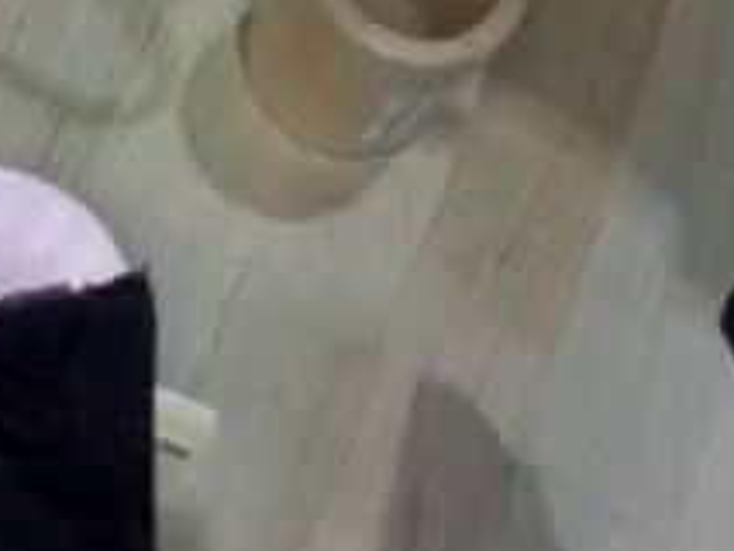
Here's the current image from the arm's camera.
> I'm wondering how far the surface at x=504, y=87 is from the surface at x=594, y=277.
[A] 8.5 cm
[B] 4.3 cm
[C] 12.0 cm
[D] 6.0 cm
[D]
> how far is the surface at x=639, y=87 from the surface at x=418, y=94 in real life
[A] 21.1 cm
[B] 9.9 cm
[B]
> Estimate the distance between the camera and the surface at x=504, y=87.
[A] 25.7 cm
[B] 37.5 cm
[B]
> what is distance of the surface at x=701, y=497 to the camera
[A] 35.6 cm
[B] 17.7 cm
[A]
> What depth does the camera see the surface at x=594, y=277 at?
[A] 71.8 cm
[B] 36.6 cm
[B]
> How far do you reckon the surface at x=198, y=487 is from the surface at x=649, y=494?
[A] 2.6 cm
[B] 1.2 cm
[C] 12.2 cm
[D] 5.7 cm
[C]
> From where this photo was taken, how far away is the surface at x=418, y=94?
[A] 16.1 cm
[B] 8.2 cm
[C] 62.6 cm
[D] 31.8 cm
[D]
